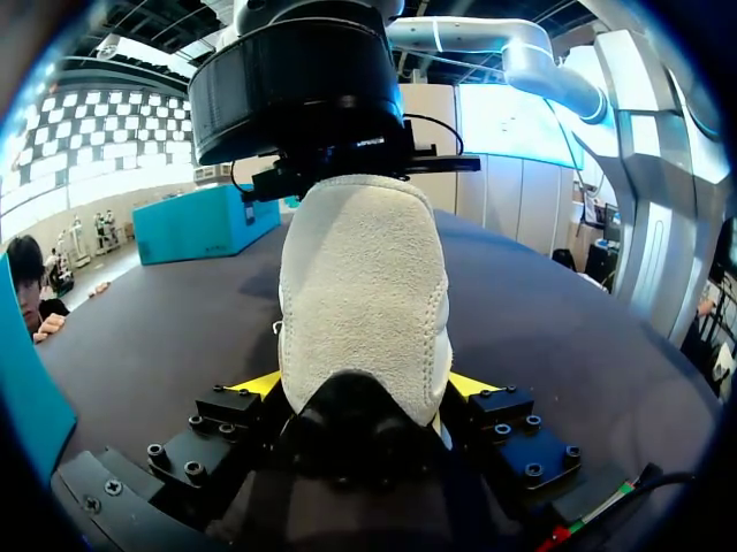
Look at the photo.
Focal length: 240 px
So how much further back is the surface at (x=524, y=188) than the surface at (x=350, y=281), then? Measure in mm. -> By about 1947 millimeters.
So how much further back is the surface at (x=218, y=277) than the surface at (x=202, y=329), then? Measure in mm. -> By about 128 millimeters.
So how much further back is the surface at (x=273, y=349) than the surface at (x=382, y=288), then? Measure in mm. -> By about 113 millimeters.
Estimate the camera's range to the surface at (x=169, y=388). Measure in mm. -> Its depth is about 124 millimeters.
